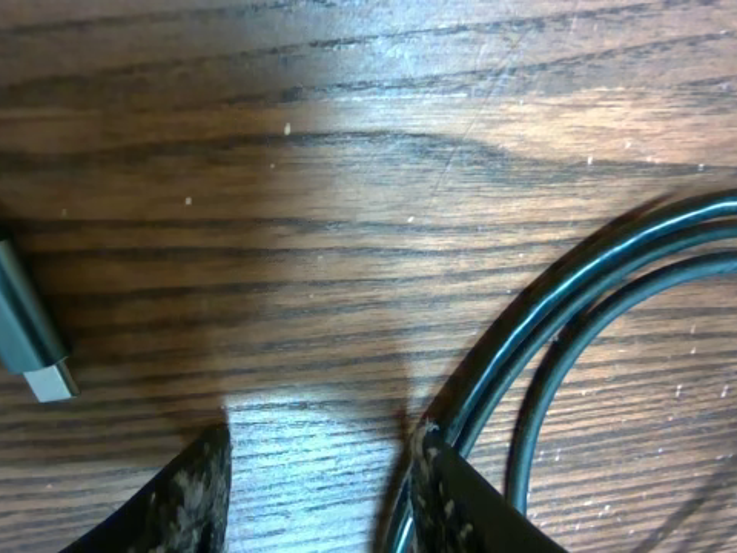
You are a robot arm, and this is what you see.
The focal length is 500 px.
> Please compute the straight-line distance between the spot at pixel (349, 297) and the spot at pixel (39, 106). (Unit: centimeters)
About 5.7 cm apart.
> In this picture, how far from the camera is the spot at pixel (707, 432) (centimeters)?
Estimated at 12.5 cm.
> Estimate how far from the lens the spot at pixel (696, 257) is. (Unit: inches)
The depth is 4.2 in.
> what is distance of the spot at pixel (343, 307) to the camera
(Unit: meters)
Maybe 0.091 m.
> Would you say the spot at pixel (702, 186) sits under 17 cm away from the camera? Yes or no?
Yes
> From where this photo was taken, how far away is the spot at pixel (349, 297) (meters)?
Depth: 0.090 m.
